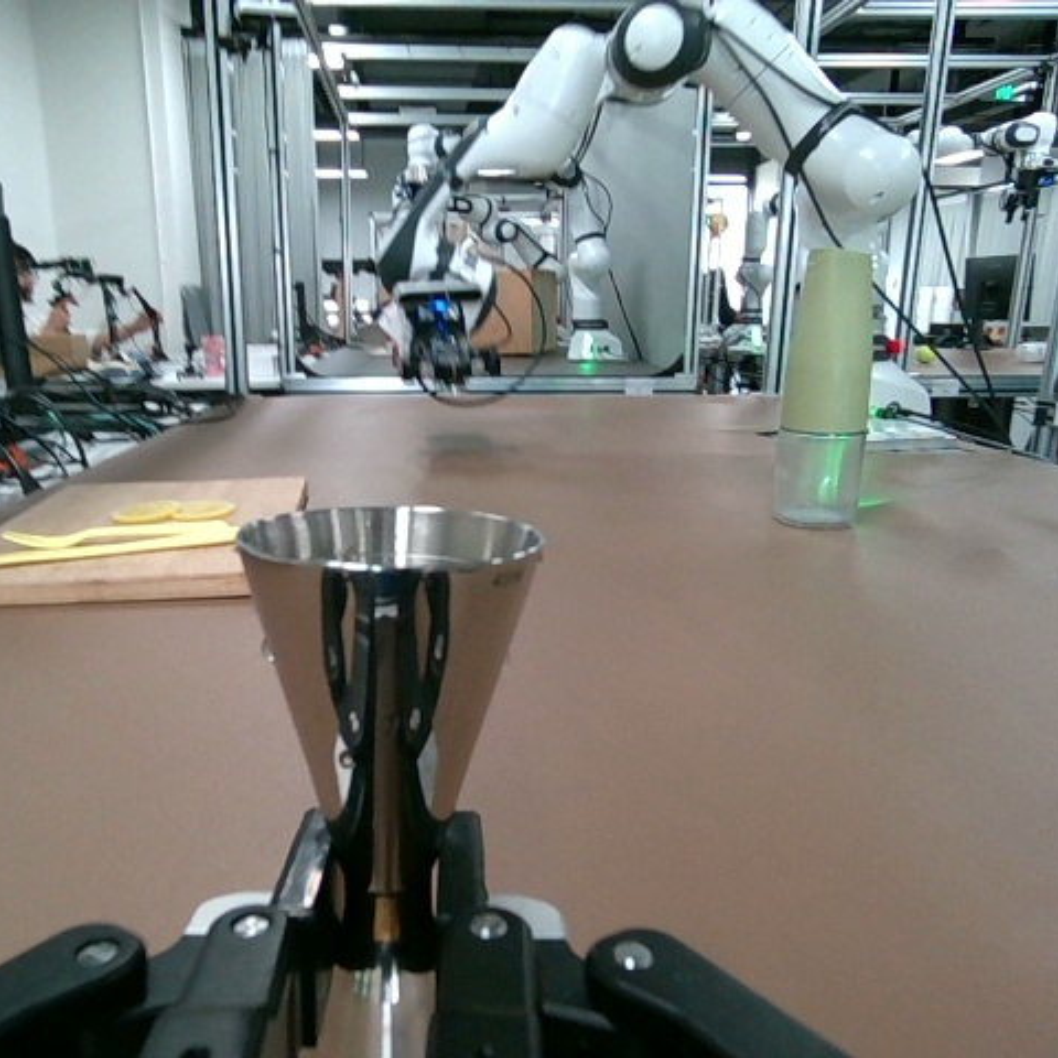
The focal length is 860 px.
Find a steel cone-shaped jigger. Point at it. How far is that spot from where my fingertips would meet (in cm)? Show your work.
Where the fingertips would meet: pixel (390, 861), depth ≈ 16.4 cm
Steel cone-shaped jigger: pixel (389, 605), depth ≈ 11.0 cm
Ahead = object depth − fingertip depth = 11.0 − 16.4 = -5.4 cm
Right of the fingertips ≈ 0.3 cm
Down from the fingertips ≈ -5.4 cm
Straight-line distance = √(ahead² + right² + down²) = √((-5.4)² + 0.3² + (-5.4)²) = 7.6 cm
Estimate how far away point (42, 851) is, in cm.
30.2
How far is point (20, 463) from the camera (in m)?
1.019
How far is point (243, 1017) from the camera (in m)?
0.093
